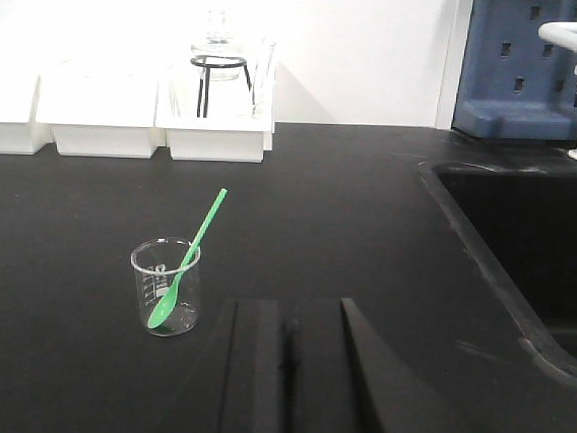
### Need depth of the point at (312, 259) from the camera. Tell me briefly.
Approximately 47.9 centimeters.

### Does the point at (208, 220) appear deeper in the image than the point at (433, 21)? (Y/N)
N.

### Depth estimate for the point at (178, 412), please. Tell me briefly.
The camera is 7.9 centimeters from the point at (178, 412).

### depth of the point at (203, 345)
Tell me briefly.
It's about 36.8 centimeters away.

### Where along the depth axis is the point at (86, 321), counting from the camera? Tell me briefly.
Roughly 38.7 centimeters.

### What's the camera depth reading for the point at (498, 184)? Tell me briefly.
Estimated at 71.0 centimeters.

